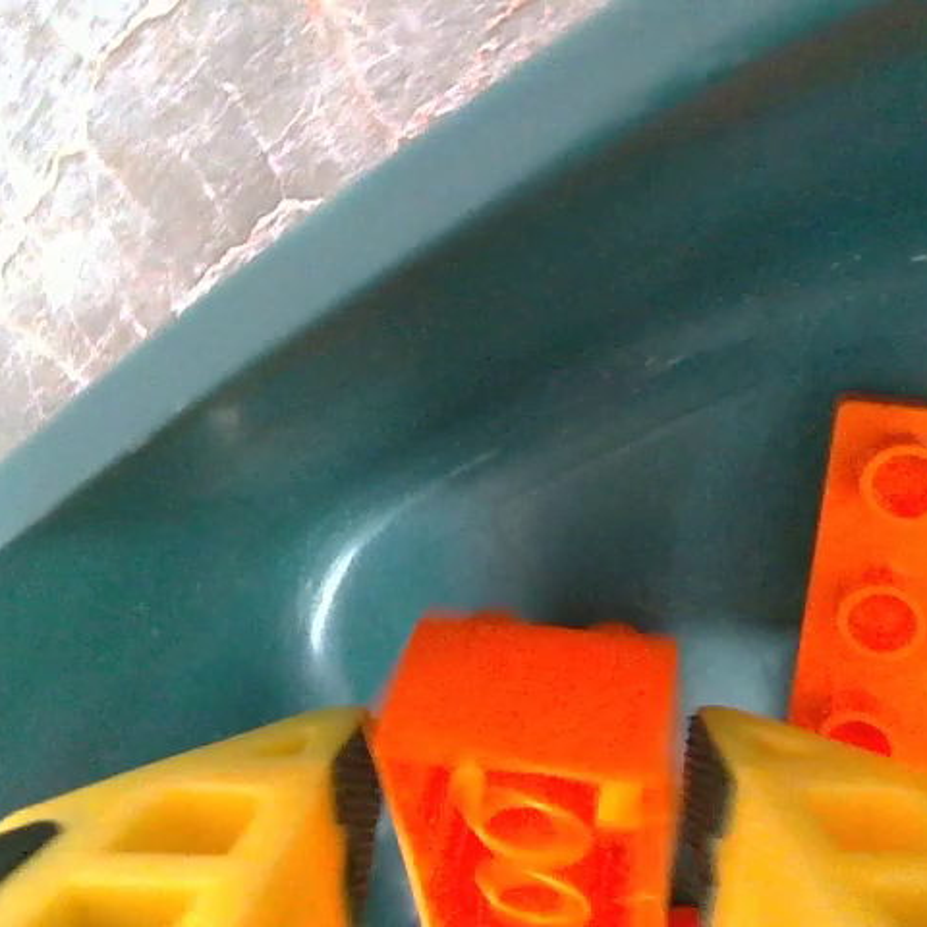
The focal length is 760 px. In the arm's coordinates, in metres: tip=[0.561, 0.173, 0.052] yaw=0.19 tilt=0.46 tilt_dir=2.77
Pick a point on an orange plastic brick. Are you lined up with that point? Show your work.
Orange plastic brick: pixel (522, 705)
Spot straight below the gripper: (532, 741)
Error right in the picture ≈ 0.001 m
Error up in the picture ≈ 0.008 m
Picture right, in the arm's axes = (cos(yaw), sin(yaw)) = (cos(0.19), sin(0.19)) = (0.982, 0.189)
Picture up, in the arm's axes = (-sin(yaw), cos(yaw)) = (-0.189, 0.982)
Move = error right × picture right + error up × picture up = 0.001 × (0.982, 0.189) + 0.008 × (-0.189, 0.982) = (-0.001, 0.008) m
New position = tip + move = (0.561, 0.173) + (-0.001, 0.008) = (0.560, 0.181) m
Distance to move = √((-0.001)² + 0.008²) = 0.008 m
Lined up (within 0.02 m)? 0.008 < 0.02, so yes
